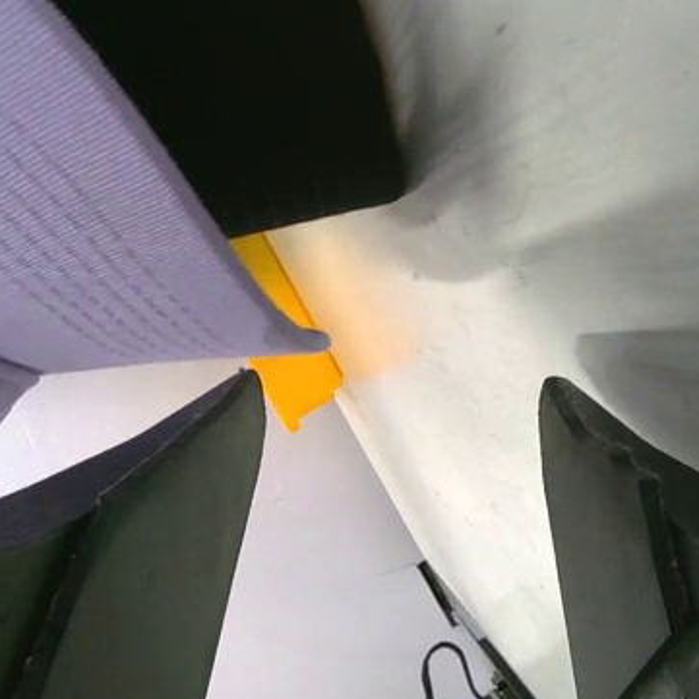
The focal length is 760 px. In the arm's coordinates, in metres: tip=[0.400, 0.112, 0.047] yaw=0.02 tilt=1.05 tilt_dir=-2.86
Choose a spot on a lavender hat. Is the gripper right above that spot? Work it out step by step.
Lavender hat: at (12, 235)
Where the gripper would land: (541, 313)
Offset right in the picture ≈ -0.040 m
Offset up in the picture ≈ 0.041 m
Picture right, in the arm's axes = (cos(yaw), sin(yaw)) = (cos(0.02), sin(0.02)) = (1.000, 0.020)
Picture up, in the arm's axes = (-sin(yaw), cos(yaw)) = (-0.020, 1.000)
Move = offset right · picture right + offset up · picture up = -0.040 · (1.000, 0.020) + 0.041 · (-0.020, 1.000) = (-0.041, 0.040) m
New position = tip + move = (0.400, 0.112) + (-0.041, 0.040) = (0.359, 0.152) m
Distance to move = √((-0.041)² + 0.040²) = 0.057 m
Lined up (within 0.02 m)? 0.057 ≥ 0.02, so no
